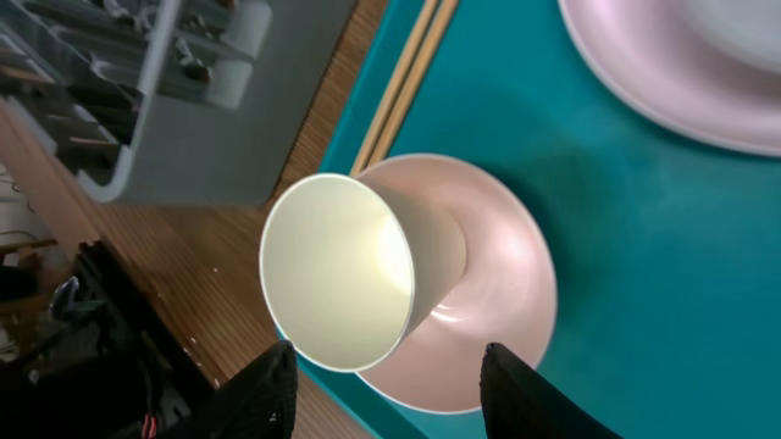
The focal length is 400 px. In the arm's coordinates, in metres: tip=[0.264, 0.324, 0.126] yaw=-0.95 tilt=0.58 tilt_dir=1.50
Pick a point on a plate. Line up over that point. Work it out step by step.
Plate: pixel (709, 96)
Spot straight below the gripper: (494, 272)
Gap right in the image ≈ 0.083 m
Gap up in the image ≈ 0.080 m
Image right, in the arm's axes = (cos(yaw), sin(yaw)) = (cos(-0.95), sin(-0.95)) = (0.582, -0.813)
Image up, in the arm's axes = (-sin(yaw), cos(yaw)) = (0.813, 0.582)
Move = gap right · image right + gap up · image up = 0.083 · (0.582, -0.813) + 0.080 · (0.813, 0.582) = (0.113, -0.021) m
New position = tip + move = (0.264, 0.324) + (0.113, -0.021) = (0.377, 0.303) m
Distance to move = √(0.113² + (-0.021)²) = 0.115 m
Lined up before moving (within 0.02 m)? 0.115 ≥ 0.02, so no
